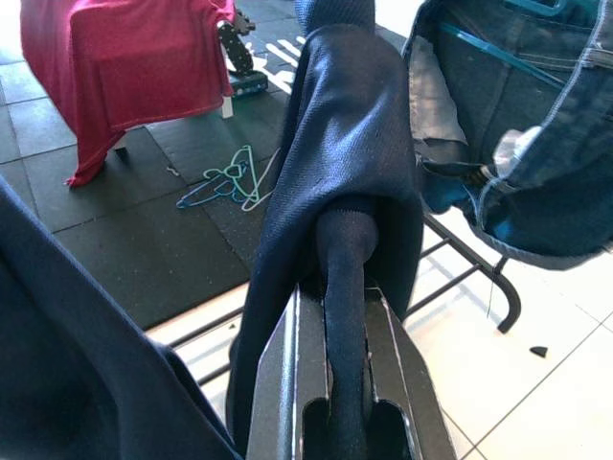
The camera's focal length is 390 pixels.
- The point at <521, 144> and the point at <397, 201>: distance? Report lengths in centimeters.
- Straight line: 38 cm.
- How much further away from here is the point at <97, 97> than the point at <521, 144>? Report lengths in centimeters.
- It's 72 cm farther away.
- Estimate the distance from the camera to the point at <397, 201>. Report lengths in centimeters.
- Maybe 10 cm.
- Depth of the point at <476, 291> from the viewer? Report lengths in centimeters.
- It's 106 cm away.
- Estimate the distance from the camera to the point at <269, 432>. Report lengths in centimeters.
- The depth is 6 cm.
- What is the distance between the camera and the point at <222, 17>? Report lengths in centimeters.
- About 114 cm.
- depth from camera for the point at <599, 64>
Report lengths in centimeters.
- Close to 32 cm.
